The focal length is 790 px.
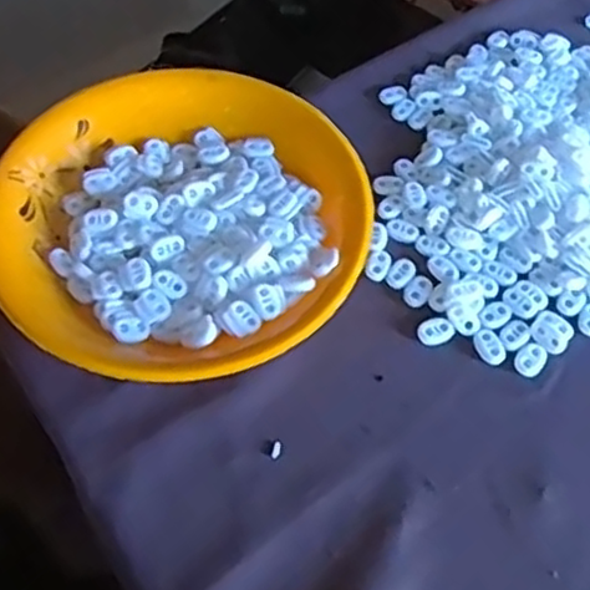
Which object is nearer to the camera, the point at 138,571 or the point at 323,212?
the point at 138,571

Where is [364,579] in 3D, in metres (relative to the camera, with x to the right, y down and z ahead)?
(0.034, 0.138, 0.428)

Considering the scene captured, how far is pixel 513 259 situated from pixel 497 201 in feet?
0.141

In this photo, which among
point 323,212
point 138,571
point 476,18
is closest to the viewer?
point 138,571

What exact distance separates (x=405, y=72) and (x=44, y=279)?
33.9 cm

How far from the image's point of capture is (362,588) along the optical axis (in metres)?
0.426

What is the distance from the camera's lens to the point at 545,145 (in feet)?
1.880

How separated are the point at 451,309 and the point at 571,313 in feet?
0.255

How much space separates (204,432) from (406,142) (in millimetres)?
270

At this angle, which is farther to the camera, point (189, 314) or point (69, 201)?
point (69, 201)

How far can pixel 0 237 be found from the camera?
0.486 meters

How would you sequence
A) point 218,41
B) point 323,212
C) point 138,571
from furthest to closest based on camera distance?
point 218,41, point 323,212, point 138,571

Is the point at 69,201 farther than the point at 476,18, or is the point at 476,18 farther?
the point at 476,18

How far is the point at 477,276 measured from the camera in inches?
20.72

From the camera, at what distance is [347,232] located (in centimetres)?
49.7

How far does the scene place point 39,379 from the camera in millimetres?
464

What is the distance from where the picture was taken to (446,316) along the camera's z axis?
1.674ft

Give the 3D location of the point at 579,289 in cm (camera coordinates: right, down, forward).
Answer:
(18.2, -0.7, 52.2)

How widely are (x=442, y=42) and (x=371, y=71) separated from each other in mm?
72

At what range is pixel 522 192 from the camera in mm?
548

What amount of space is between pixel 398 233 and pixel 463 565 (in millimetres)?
207

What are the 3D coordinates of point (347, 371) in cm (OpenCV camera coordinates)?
(3.1, 4.3, 49.0)

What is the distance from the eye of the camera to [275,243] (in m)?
0.497
